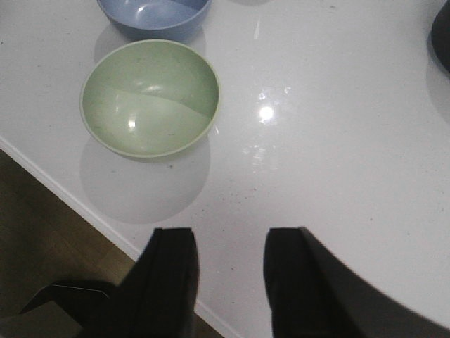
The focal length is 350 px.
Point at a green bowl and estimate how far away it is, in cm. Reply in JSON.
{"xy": [149, 101], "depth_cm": 38.2}
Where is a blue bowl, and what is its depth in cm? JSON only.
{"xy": [141, 19], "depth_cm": 44.7}
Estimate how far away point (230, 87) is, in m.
0.407
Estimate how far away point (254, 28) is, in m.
0.446
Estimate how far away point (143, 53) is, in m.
0.362
